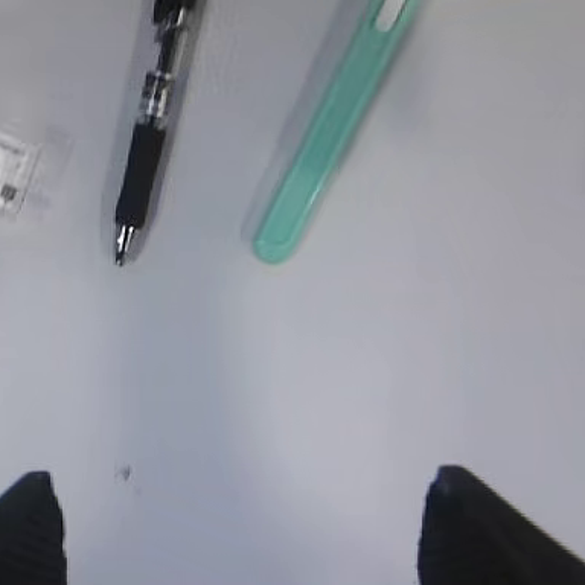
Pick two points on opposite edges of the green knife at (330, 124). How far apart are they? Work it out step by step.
True size ≈ 1.7 cm
Edge pixels: (312, 115), (354, 136)
Size in the image = √((354 - 312)² + (136 - 115)²) = 47 px
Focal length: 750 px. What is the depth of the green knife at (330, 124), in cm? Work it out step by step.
Distance from the camera = focal length × true size / size in the image = 750 × 1.7 / 47 = 27.1 cm
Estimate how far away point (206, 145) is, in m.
0.282
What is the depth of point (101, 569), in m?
0.317
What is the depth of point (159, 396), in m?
0.301
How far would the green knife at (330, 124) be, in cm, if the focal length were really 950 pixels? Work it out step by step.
Distance from the camera = focal length × true size / size in the image = 950 × 1.7 / 47 = 34.4 cm
